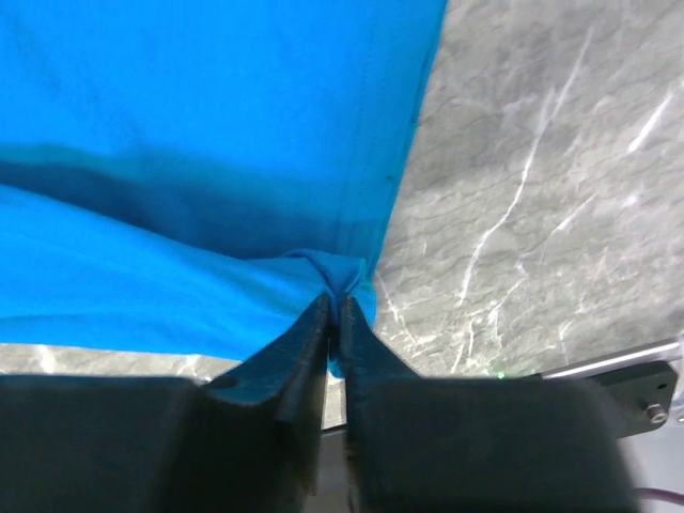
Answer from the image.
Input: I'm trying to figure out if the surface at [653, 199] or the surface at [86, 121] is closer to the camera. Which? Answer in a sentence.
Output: Of the two, the surface at [653, 199] and the surface at [86, 121], the one nearest the camera is the surface at [86, 121].
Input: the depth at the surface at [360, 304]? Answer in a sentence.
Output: The distance from the camera to the surface at [360, 304] comes out to 207 millimetres.
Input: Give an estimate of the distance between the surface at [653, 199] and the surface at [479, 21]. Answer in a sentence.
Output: The surface at [653, 199] and the surface at [479, 21] are 122 millimetres apart.
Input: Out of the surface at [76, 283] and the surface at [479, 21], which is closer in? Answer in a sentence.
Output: Checking the surface at [76, 283] against the surface at [479, 21], the one with less depth is the surface at [479, 21].
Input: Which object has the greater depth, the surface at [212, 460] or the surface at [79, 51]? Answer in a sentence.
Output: Of the two, the surface at [212, 460] and the surface at [79, 51], the farther is the surface at [79, 51].
